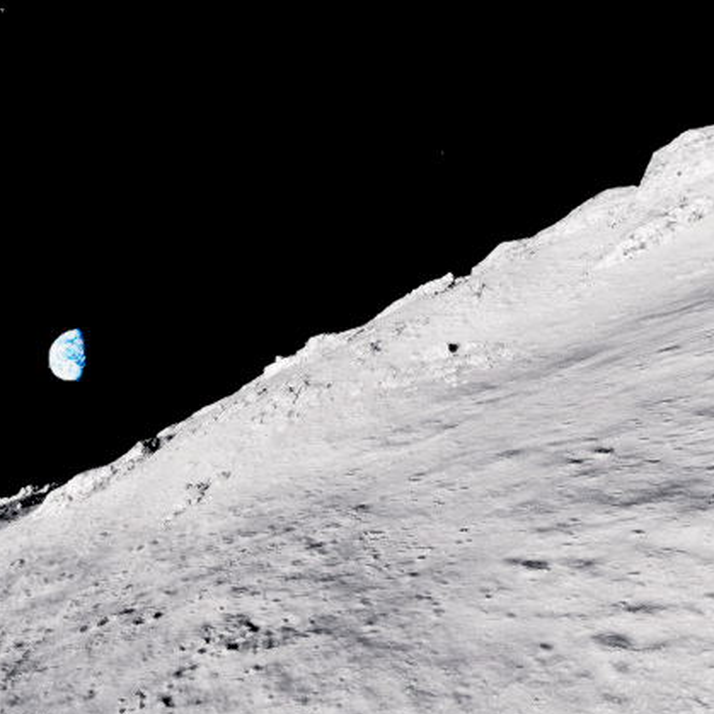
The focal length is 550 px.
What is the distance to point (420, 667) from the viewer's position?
40.9 ft

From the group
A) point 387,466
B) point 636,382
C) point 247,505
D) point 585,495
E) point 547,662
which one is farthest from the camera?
point 247,505

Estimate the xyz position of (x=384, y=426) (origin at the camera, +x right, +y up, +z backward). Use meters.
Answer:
(1.81, -4.54, -36.60)

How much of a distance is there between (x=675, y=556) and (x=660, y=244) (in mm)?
43143

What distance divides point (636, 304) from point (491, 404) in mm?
16958

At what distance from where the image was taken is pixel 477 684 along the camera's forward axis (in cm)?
1132

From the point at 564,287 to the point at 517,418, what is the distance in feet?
87.9

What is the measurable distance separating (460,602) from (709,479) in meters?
7.32

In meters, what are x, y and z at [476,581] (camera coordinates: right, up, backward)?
(3.11, -5.82, -14.71)

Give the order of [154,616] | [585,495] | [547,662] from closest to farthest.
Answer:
1. [547,662]
2. [585,495]
3. [154,616]

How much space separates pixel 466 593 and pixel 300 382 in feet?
124

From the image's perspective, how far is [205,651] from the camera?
55.2 ft

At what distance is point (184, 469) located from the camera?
46.9 meters

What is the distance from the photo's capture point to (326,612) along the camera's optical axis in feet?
53.3

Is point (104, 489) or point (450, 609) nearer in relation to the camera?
point (450, 609)

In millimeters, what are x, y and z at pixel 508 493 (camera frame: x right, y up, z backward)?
(5086, -4519, -18657)

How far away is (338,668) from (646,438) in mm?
11973

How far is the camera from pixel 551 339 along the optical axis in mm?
39996

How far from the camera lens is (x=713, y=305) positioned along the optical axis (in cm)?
3050

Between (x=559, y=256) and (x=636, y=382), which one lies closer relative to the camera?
(x=636, y=382)

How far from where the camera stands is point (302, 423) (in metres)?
43.5

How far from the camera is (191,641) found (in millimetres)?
17851

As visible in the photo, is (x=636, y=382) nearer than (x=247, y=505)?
Yes
